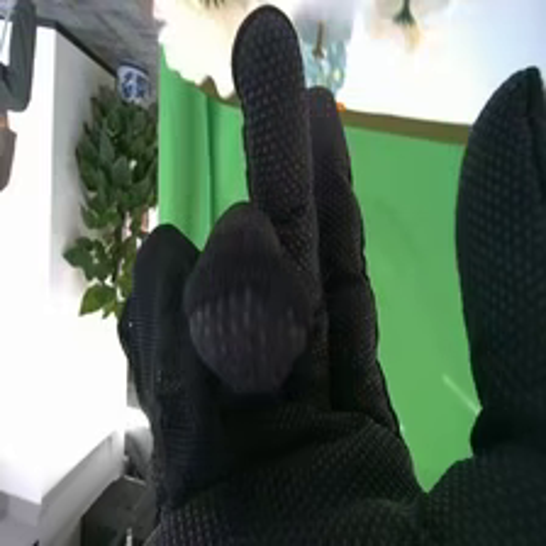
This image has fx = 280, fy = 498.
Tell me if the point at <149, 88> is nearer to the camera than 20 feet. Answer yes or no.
Yes.
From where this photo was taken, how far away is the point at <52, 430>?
8 feet.
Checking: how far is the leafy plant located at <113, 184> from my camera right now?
9 feet.
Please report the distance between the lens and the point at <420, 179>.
4 feet.
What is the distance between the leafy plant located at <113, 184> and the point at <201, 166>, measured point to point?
6 feet.
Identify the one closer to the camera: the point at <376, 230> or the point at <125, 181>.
The point at <376, 230>.
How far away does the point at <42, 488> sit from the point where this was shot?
8 feet.
